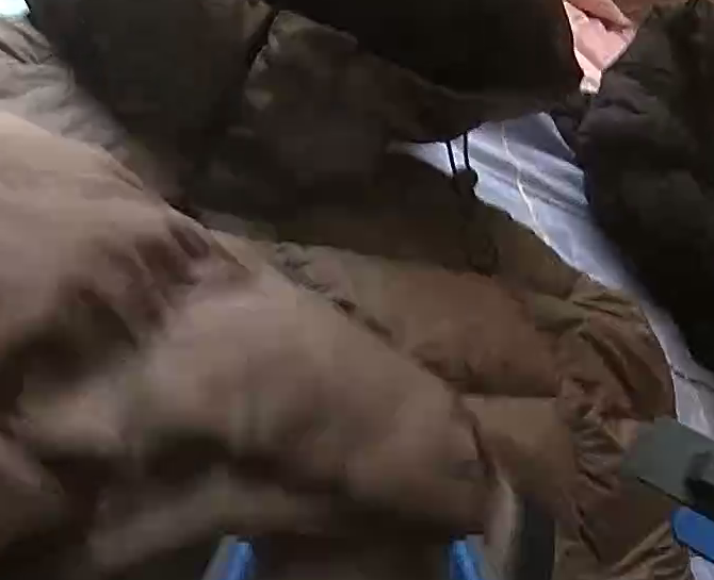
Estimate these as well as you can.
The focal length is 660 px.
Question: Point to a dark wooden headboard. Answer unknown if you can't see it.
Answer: unknown

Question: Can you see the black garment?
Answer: yes

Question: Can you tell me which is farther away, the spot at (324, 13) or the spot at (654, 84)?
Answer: It's the spot at (654, 84).

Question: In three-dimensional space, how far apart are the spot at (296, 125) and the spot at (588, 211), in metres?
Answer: approx 0.367 metres

